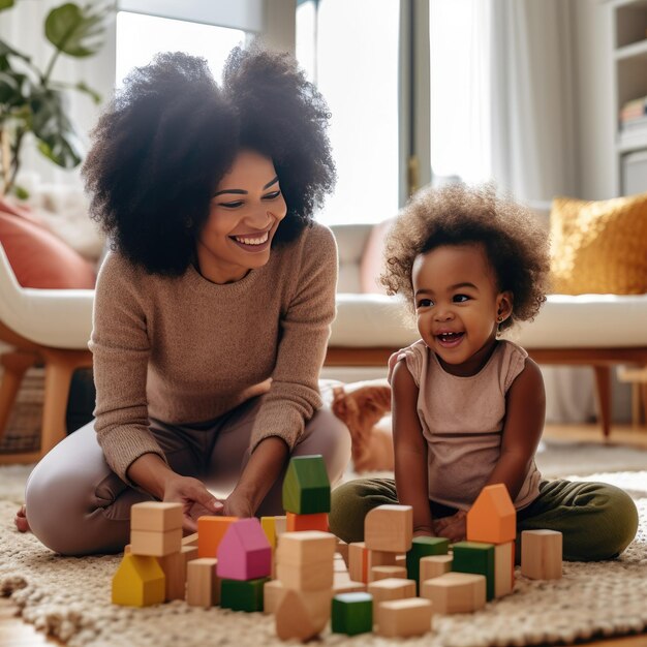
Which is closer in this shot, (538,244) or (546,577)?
(546,577)

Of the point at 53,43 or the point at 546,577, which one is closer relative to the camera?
the point at 546,577

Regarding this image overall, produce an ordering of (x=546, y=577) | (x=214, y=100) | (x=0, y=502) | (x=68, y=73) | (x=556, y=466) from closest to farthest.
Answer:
(x=546, y=577), (x=214, y=100), (x=0, y=502), (x=556, y=466), (x=68, y=73)

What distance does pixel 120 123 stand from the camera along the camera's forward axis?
1.28 metres

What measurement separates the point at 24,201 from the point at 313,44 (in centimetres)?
160

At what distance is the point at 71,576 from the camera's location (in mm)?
1153

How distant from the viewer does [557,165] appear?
4.13 metres

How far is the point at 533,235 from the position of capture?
4.39ft

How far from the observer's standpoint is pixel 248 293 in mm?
1410

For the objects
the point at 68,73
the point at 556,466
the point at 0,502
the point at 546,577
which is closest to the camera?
the point at 546,577

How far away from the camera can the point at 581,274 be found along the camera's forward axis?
9.66 feet

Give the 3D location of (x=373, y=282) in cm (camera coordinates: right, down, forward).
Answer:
(16, -13, 296)

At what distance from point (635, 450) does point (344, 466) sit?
5.20 ft

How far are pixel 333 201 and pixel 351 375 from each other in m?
0.80

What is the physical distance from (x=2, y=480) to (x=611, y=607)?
1.63 meters

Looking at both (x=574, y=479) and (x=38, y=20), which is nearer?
(x=574, y=479)

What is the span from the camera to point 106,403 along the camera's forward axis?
1.31 metres

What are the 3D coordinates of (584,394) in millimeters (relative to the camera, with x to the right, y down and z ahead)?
(1176, 319, 4074)

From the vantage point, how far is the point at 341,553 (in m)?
1.10

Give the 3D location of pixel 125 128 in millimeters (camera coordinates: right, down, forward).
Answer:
(-279, -274, 1272)

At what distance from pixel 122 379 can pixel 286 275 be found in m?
0.30

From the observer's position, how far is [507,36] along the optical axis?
4.04 m

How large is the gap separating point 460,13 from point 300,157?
3.00 metres
